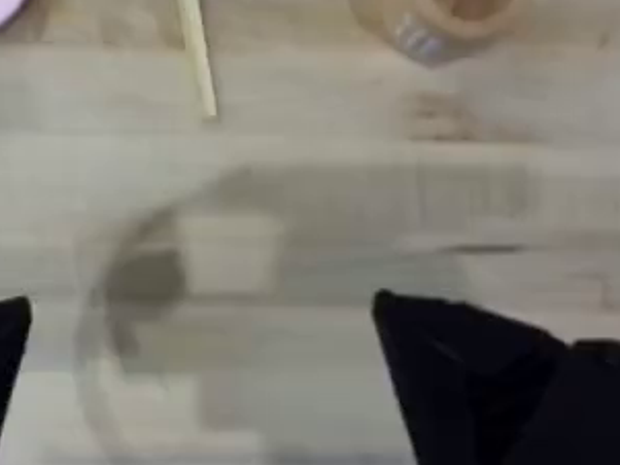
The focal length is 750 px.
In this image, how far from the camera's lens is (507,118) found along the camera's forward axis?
436mm

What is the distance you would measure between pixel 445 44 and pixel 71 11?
0.644 feet

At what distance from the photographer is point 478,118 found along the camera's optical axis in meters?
0.434

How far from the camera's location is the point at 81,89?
0.397 metres

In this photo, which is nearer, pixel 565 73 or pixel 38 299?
pixel 38 299

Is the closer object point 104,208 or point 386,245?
point 104,208

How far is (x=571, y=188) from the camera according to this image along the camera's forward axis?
44.2cm

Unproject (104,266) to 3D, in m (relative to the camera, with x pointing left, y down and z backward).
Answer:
(0.112, 0.018, -0.398)

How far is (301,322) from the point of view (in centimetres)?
41.6

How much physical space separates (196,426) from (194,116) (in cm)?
17.0

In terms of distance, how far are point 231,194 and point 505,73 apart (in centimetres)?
16.4

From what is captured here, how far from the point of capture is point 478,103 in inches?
17.07

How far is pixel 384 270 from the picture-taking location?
16.69 inches

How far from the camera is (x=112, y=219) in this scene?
0.399m

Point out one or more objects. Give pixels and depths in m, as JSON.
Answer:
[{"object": "fork", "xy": [186, 7], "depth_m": 0.405}]

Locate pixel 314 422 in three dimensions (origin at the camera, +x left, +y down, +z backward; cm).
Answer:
(-0.2, 10.5, -41.6)

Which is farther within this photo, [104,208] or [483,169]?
[483,169]

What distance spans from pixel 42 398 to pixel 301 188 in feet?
0.598
